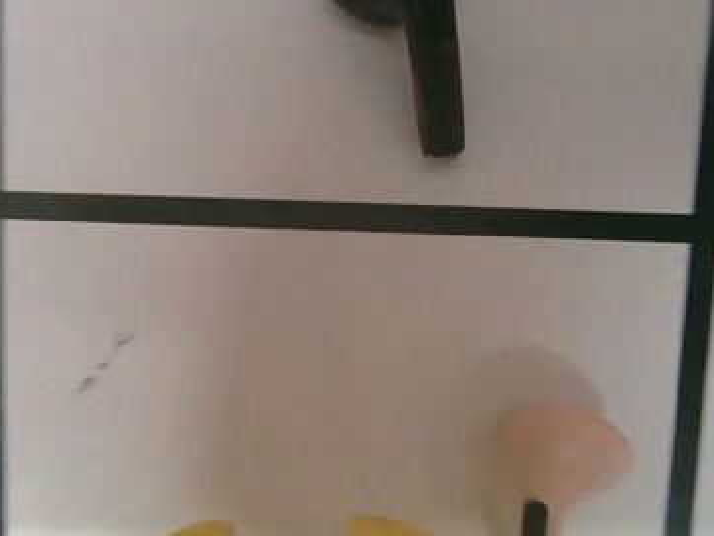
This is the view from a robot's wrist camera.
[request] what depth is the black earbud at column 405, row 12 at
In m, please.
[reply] 0.097 m
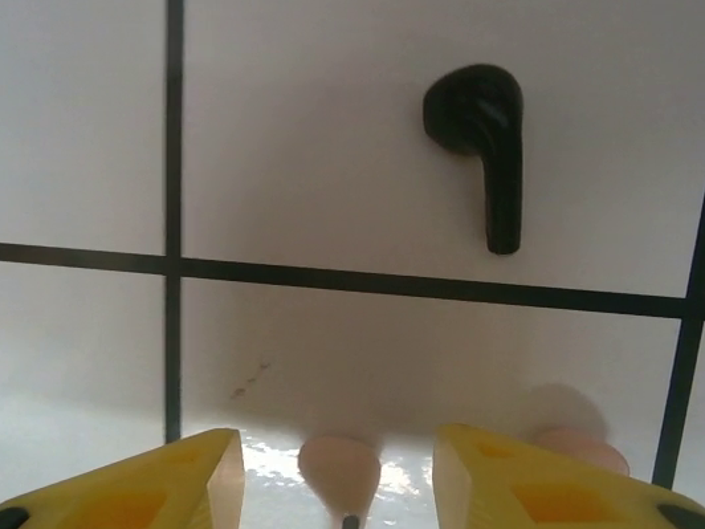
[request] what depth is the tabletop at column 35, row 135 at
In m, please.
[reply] 0.102 m
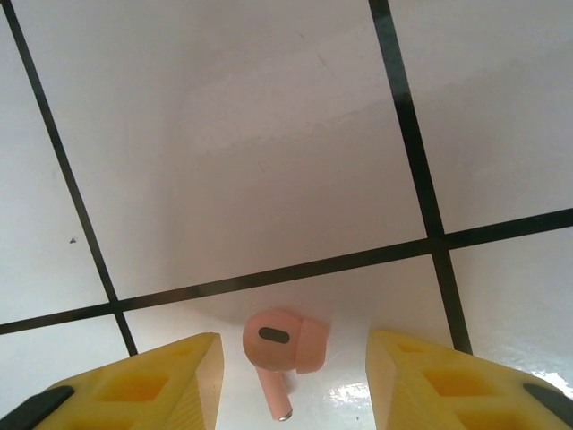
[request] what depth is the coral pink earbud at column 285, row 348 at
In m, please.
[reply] 0.094 m
